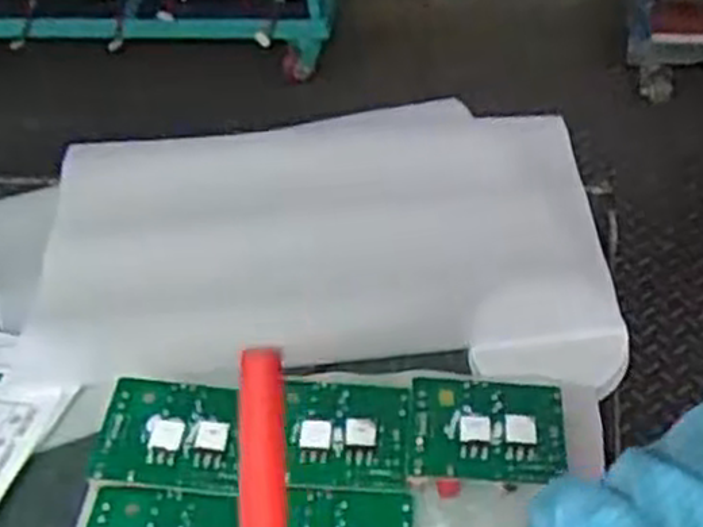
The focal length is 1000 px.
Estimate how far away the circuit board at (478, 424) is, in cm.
53.4
